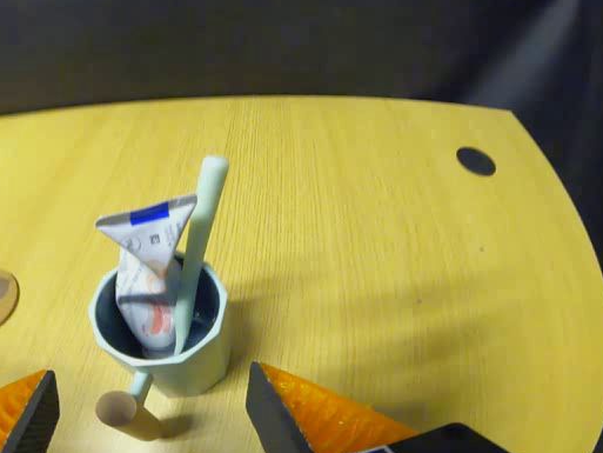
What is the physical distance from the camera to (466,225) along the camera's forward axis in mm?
389

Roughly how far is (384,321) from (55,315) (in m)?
0.284

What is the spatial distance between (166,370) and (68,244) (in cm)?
23.7

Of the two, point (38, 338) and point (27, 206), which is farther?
point (27, 206)

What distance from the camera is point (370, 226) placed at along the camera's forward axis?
1.245 feet

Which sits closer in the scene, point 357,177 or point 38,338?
point 38,338

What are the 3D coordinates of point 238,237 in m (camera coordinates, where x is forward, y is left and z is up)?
(0.356, 0.060, -0.011)

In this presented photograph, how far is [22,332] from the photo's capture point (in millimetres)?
250

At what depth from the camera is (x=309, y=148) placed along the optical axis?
18.27 inches

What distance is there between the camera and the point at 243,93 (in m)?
0.536

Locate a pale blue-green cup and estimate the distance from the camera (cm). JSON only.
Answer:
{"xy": [199, 373], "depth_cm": 20.3}

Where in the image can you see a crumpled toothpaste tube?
(149, 270)

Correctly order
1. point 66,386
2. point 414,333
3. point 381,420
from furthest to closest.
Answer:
point 414,333
point 66,386
point 381,420

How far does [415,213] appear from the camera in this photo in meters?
0.396

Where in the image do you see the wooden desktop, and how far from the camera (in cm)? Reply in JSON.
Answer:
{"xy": [396, 275], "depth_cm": 33.8}

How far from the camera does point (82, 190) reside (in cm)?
38.7

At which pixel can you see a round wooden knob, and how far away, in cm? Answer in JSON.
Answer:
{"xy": [116, 408], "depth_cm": 14.5}

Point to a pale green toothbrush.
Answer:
(200,234)

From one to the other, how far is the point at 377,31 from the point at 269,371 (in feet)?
1.646

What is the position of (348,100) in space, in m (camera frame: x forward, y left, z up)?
(0.560, -0.086, 0.214)

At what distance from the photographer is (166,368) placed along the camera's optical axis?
0.173m

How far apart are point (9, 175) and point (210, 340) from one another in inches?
17.09
